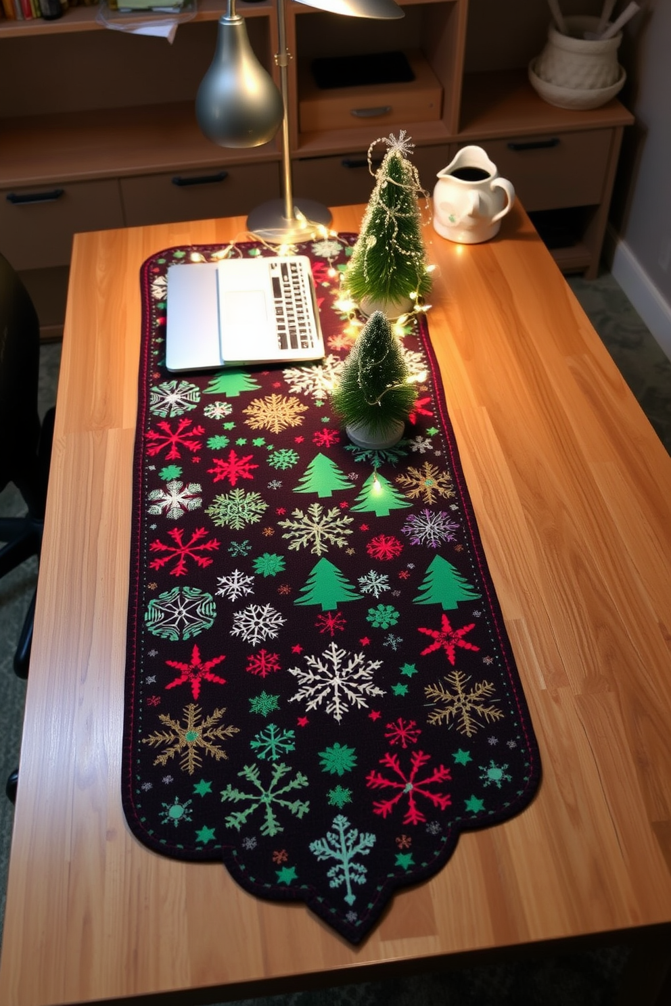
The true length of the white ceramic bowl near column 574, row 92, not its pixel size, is 0.18 metres.
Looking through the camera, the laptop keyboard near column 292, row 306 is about 2.33 metres away.
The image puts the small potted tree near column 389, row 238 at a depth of 2.23 metres.
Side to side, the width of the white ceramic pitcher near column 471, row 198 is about 0.14 metres.
